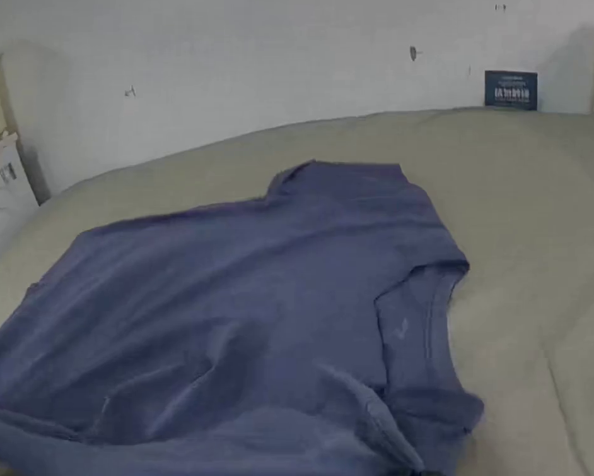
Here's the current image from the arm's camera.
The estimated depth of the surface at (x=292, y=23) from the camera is 40.2 in.
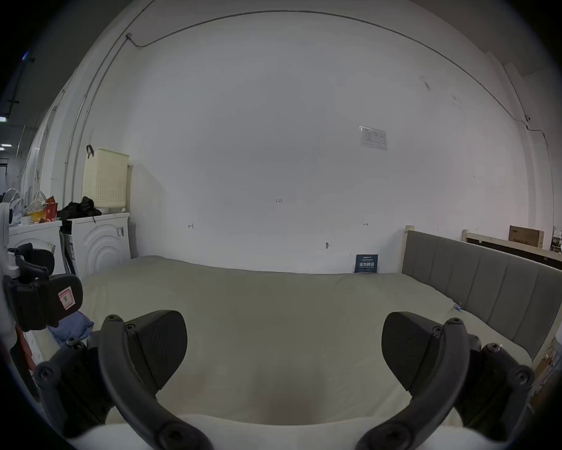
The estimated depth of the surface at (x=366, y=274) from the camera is 41.7 in.
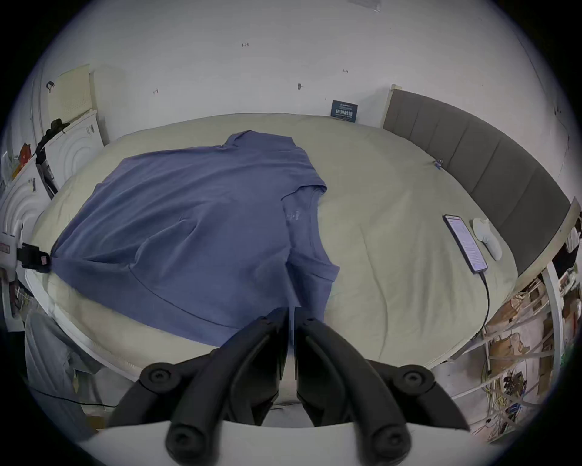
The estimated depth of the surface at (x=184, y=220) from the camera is 8.9 in.
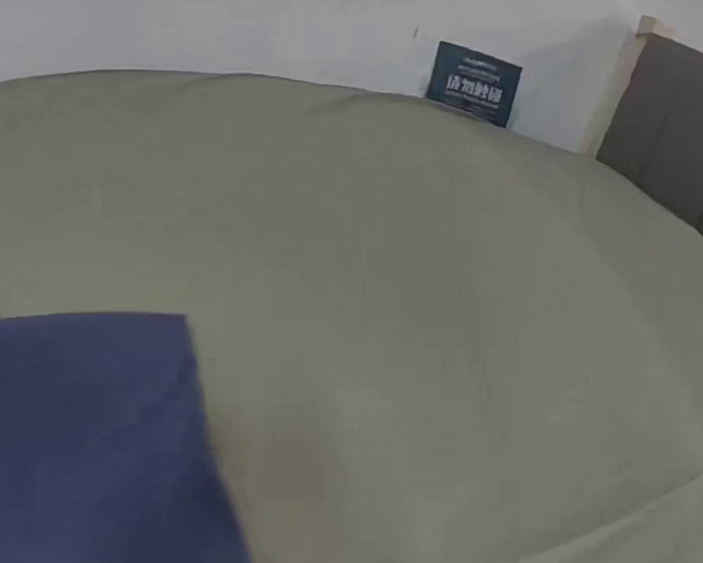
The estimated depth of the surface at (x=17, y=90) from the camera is 21.6 in.
